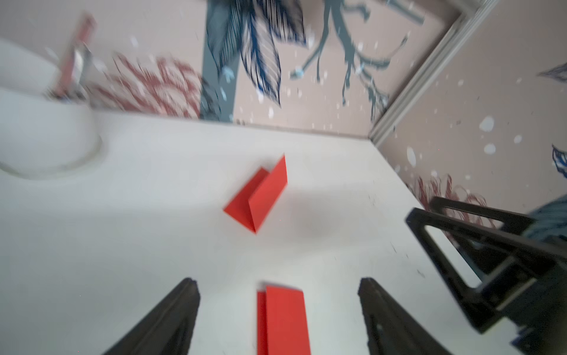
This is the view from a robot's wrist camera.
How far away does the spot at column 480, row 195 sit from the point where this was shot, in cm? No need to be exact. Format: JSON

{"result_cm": 54}

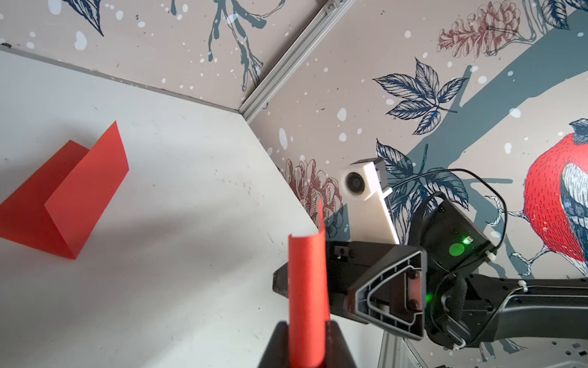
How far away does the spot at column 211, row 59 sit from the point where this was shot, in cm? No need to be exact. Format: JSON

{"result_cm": 66}

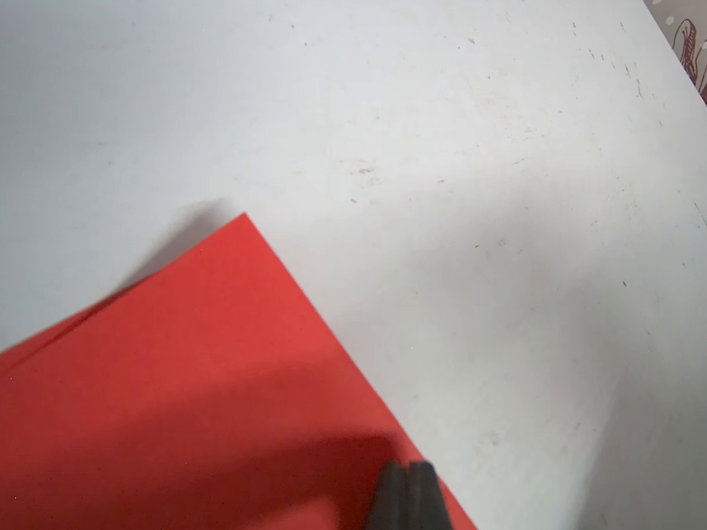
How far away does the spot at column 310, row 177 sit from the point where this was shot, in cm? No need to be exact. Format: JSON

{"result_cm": 12}

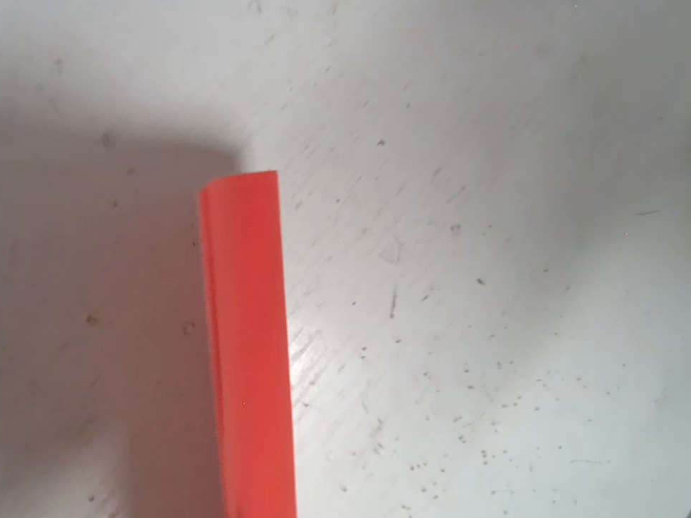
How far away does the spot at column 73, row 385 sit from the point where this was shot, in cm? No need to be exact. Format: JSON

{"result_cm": 10}

